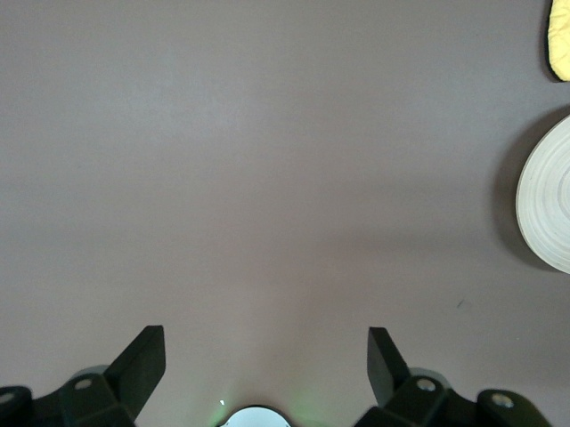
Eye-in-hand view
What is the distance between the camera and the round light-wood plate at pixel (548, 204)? 23.1 inches.
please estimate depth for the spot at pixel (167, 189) 24.5 inches.
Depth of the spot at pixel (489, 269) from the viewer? 25.0 inches.
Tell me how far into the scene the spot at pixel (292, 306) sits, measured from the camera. 26.1 inches.
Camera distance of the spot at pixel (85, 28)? 22.3 inches.
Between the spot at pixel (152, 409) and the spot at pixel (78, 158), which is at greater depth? The spot at pixel (152, 409).
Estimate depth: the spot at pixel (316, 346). 26.8 inches.
